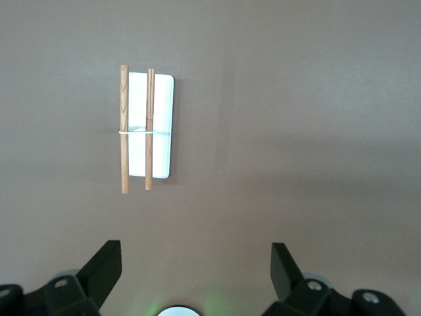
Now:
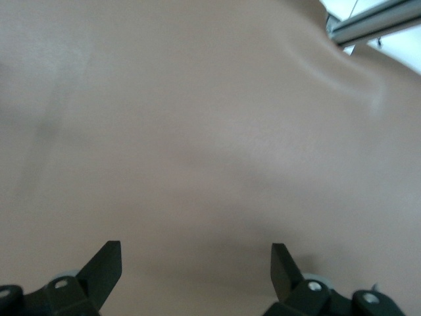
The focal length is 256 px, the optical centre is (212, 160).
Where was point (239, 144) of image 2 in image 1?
[374, 79]
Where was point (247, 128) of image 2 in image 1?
[378, 62]
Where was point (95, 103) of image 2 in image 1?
[252, 85]
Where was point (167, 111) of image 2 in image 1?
[306, 72]
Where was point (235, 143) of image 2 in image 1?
[371, 79]
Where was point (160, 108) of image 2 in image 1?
[300, 71]
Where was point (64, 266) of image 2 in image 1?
[259, 213]
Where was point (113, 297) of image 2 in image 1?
[299, 231]
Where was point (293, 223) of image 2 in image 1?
out of view
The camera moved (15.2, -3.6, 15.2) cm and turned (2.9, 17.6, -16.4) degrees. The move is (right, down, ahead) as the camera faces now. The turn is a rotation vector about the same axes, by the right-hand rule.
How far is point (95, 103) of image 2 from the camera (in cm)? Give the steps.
In image 1: (252, 85)
Lens distortion: small
Without the rotation = (252, 85) rotated by (-2.9, -17.6, 16.4) degrees = (191, 102)
Shift in x = 191 - 95 = 96 px
Pixels from centre = 191 - 212 = -21 px
Depth = (focal length * move right - pixels from centre * move ahead) / shift = (256 * 15.2 - (-21) * 15.2) / 96 = (3891.2 - (-319.2)) / 96 = 4210.4 / 96 = 43.9 cm
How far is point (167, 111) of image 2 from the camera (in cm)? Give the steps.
In image 1: (306, 72)
Lens distortion: small
Without the rotation = (306, 72) rotated by (-2.9, -17.6, 16.4) degrees = (241, 109)
Shift in x = 241 - 167 = 74 px
Pixels from centre = 241 - 212 = 29 px
Depth = (focal length * move right - pixels from centre * move ahead) / shift = (256 * 15.2 - 29 * 15.2) / 74 = (3891.2 - 440.8) / 74 = 3450.4 / 74 = 46.6 cm
